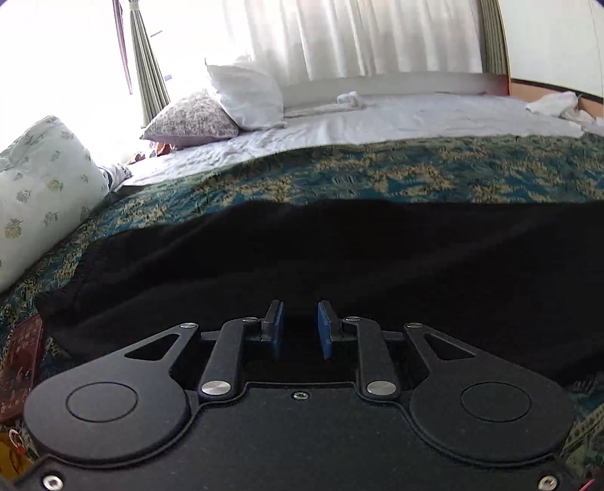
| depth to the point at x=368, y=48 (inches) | 52.5 |
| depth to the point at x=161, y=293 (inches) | 8.5 |
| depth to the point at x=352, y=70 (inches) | 55.8 |
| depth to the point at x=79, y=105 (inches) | 40.5 |
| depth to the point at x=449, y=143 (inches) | 20.0 |
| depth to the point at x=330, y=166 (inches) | 18.3 |
